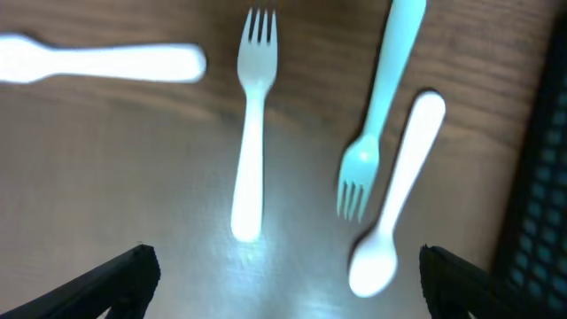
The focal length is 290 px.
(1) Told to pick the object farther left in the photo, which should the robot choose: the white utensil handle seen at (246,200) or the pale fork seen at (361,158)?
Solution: the white utensil handle
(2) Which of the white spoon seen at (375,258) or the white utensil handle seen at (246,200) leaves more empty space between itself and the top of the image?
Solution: the white spoon
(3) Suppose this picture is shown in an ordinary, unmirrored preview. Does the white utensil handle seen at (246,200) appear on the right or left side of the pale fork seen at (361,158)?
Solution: left
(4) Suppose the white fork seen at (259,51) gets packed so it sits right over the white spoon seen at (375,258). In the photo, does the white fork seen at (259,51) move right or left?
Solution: right
